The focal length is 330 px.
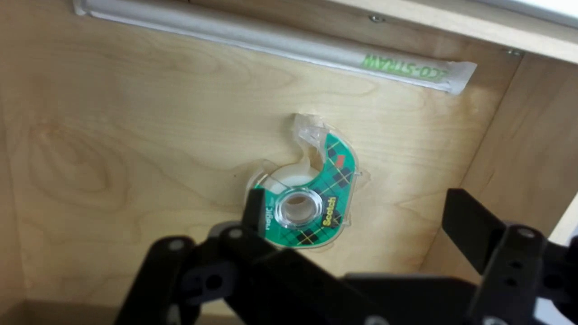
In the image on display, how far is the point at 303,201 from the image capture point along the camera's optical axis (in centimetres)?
23.2

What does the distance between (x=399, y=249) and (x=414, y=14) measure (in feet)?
0.656

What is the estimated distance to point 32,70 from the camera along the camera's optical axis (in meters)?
0.195

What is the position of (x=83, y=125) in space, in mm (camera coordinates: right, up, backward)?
(-132, 25, -211)

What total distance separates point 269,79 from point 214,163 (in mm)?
70

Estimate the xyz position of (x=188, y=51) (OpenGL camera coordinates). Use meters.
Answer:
(-0.061, 0.068, -0.199)

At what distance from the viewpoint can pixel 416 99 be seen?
226 mm

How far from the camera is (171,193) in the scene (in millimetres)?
238

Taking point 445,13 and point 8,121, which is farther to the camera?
point 8,121

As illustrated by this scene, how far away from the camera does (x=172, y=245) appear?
0.350ft

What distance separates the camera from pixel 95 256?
25.5 cm

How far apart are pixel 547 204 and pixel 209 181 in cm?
20.7

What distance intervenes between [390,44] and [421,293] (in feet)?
0.538

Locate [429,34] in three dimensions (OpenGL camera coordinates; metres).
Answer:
(0.086, 0.081, -0.207)

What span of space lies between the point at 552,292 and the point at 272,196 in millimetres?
149

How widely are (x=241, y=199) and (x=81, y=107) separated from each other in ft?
0.389

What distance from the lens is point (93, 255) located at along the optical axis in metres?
0.254

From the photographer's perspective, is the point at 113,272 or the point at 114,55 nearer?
the point at 114,55

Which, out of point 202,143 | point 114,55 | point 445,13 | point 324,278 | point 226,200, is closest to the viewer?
point 324,278

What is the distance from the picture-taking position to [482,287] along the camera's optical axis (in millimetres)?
80

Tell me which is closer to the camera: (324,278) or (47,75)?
(324,278)

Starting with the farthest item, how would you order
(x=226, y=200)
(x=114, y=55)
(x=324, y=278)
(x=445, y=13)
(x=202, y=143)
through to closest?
(x=226, y=200) → (x=202, y=143) → (x=114, y=55) → (x=445, y=13) → (x=324, y=278)

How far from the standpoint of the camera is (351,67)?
21.1 cm
